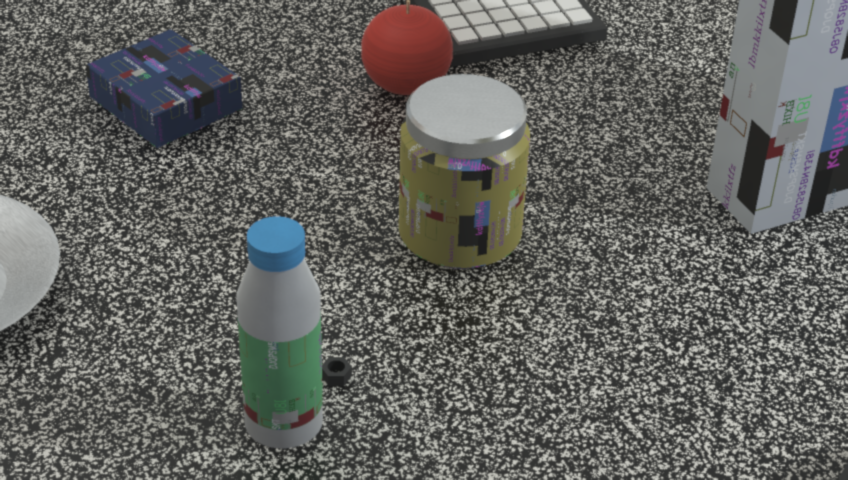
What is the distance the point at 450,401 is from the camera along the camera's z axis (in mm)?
923

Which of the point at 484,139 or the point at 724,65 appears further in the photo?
the point at 724,65

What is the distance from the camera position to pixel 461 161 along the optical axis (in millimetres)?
959

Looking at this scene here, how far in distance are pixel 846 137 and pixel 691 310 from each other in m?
0.161

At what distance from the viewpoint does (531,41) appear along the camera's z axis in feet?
3.959

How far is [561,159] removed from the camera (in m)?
1.110

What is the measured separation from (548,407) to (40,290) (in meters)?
0.315

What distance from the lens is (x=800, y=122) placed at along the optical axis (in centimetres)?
100.4

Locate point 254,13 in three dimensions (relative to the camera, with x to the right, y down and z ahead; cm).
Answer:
(-13.4, -18.0, 125.1)

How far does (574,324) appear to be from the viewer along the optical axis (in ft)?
3.206

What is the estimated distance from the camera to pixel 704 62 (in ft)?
3.979

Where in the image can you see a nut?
(336, 366)

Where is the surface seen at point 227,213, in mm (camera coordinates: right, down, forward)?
(-131, -18, 1053)

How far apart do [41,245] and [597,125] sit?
1.329 feet

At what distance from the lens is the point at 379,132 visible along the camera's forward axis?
113.0 cm

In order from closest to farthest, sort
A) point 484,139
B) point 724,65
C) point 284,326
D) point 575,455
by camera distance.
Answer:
1. point 284,326
2. point 575,455
3. point 484,139
4. point 724,65

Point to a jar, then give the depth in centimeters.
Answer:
(463, 171), 95.8 centimeters

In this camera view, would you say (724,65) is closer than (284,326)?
No

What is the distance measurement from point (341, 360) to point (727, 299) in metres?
0.252
